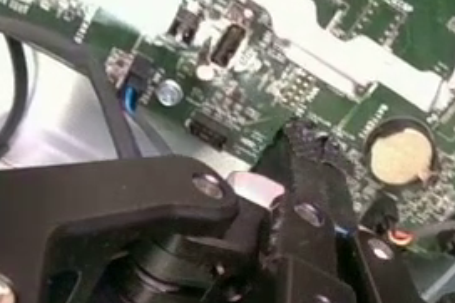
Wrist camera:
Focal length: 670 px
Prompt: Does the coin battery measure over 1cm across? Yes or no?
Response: yes

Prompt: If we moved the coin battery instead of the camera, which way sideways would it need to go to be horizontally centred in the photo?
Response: left

